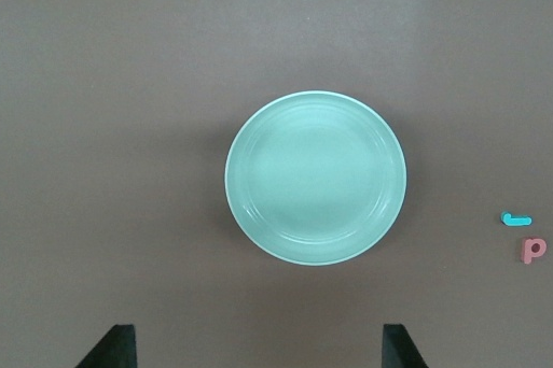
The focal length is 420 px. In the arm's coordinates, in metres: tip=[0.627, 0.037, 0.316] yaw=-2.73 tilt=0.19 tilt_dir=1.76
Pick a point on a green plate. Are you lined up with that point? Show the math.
Green plate: at (316, 177)
Where the gripper would land: (289, 153)
Gap right in the image ≈ 0.031 m
Gap up in the image ≈ -0.028 m
Image right, in the arm's axes = (cos(yaw), sin(yaw)) = (cos(-2.73), sin(-2.73)) = (-0.916, -0.400)
Image up, in the arm's axes = (-sin(yaw), cos(yaw)) = (0.400, -0.916)
Move = gap right × image right + gap up × image up = 0.031 × (-0.916, -0.400) + (-0.028) × (0.400, -0.916) = (-0.040, 0.013) m
Goal = tip + move = (0.627, 0.037) + (-0.040, 0.013) = (0.587, 0.050) m
Length of the move = √((-0.040)² + 0.013²) = 0.042 m
Lined up (within 0.02 m)? 0.042 ≥ 0.02, so no
